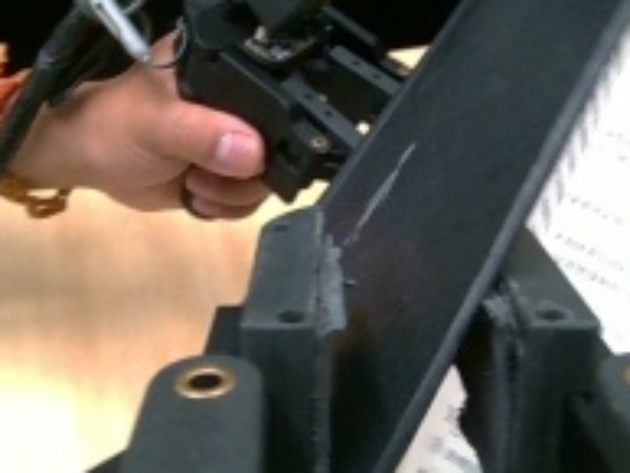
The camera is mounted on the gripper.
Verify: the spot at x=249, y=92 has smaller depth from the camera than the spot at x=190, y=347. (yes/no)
Yes
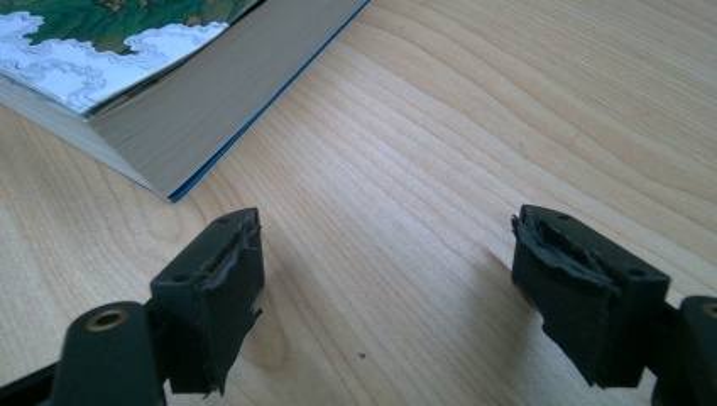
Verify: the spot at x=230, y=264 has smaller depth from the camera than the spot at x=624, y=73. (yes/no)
Yes
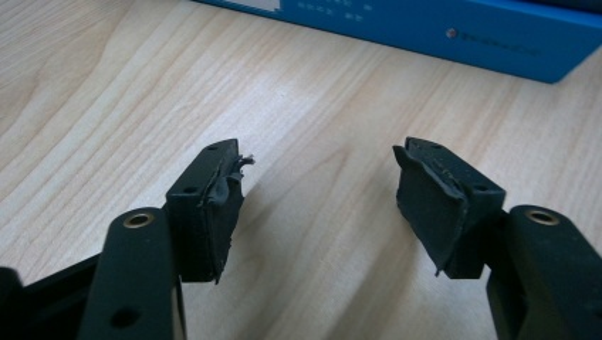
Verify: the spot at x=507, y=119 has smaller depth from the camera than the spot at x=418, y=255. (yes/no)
No
